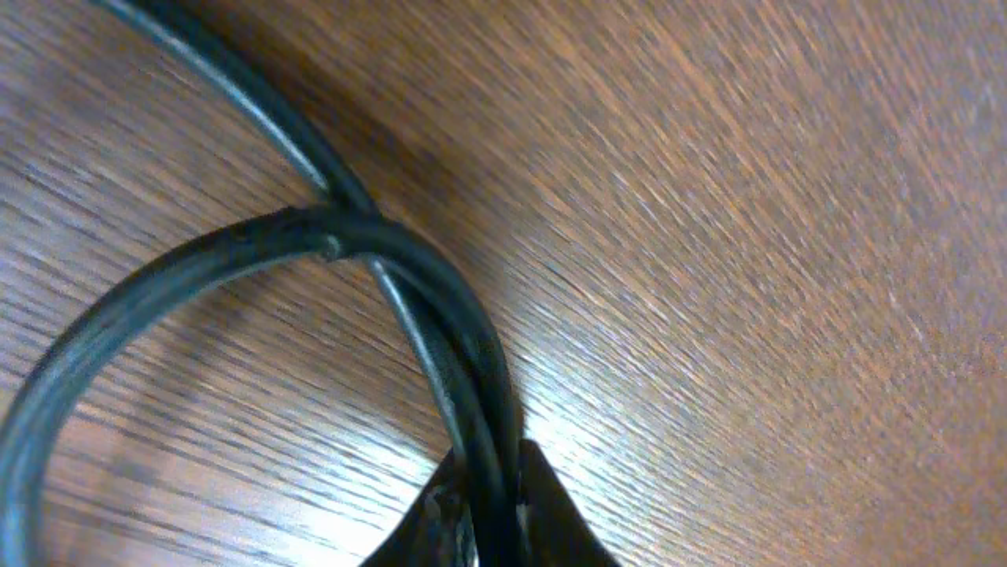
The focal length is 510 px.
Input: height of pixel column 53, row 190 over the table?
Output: 0.0 centimetres
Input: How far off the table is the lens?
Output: 7.9 centimetres
